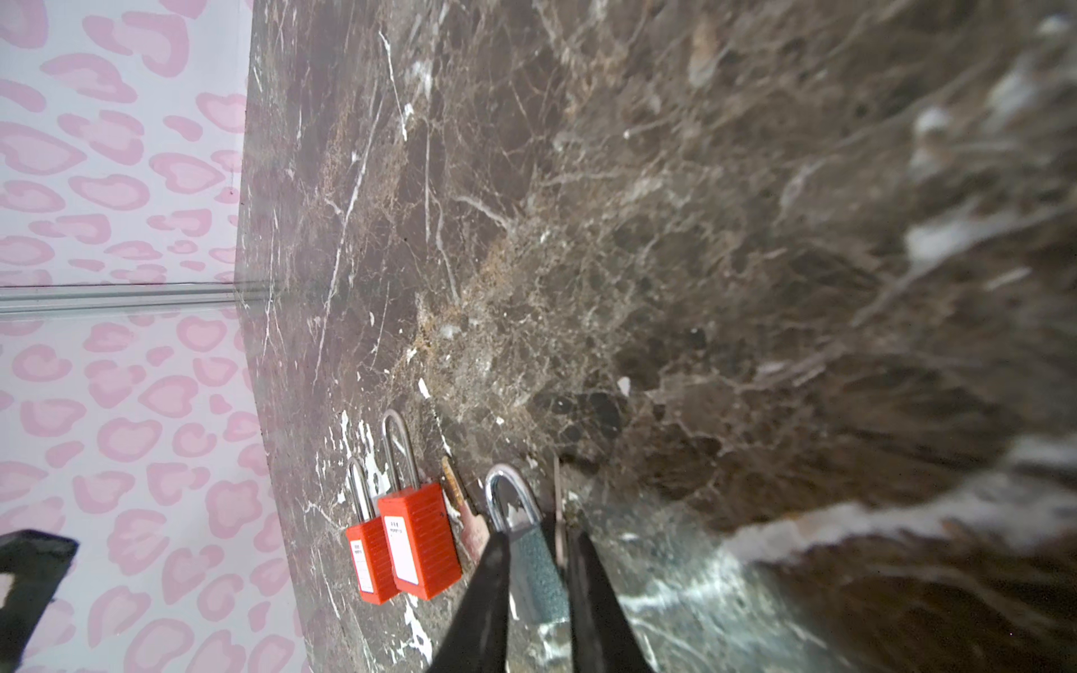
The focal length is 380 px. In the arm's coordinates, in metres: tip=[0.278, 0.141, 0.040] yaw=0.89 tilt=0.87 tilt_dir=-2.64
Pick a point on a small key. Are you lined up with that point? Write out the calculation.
Small key: pixel (557, 495)
Going straight down, the gripper lands at: (607, 500)
Offset right in the image ≈ -0.021 m
Offset up in the image ≈ -0.006 m
Image right, in the arm's axes = (cos(yaw), sin(yaw)) = (cos(0.89), sin(0.89)) = (0.629, 0.777)
Image up, in the arm's axes = (-sin(yaw), cos(yaw)) = (-0.777, 0.629)
Move = offset right · image right + offset up · image up = -0.021 · (0.629, 0.777) + (-0.006) · (-0.777, 0.629) = (-0.009, -0.020) m
New position = tip + move = (0.278, 0.141) + (-0.009, -0.020) = (0.269, 0.121) m
Distance to move = √((-0.009)² + (-0.020)²) = 0.022 m
Lined up (within 0.02 m)? 0.022 ≥ 0.02, so no
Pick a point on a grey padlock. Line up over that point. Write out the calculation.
Grey padlock: pixel (539, 576)
Going straight down, the gripper lands at: (607, 500)
Offset right in the image ≈ -0.018 m
Offset up in the image ≈ -0.029 m
Image right, in the arm's axes = (cos(yaw), sin(yaw)) = (cos(0.89), sin(0.89)) = (0.629, 0.777)
Image up, in the arm's axes = (-sin(yaw), cos(yaw)) = (-0.777, 0.629)
Move = offset right · image right + offset up · image up = -0.018 · (0.629, 0.777) + (-0.029) · (-0.777, 0.629) = (0.011, -0.032) m
New position = tip + move = (0.278, 0.141) + (0.011, -0.032) = (0.289, 0.109) m
Distance to move = √(0.011² + (-0.032)²) = 0.034 m
Lined up already (within 0.02 m)? 0.034 ≥ 0.02, so no
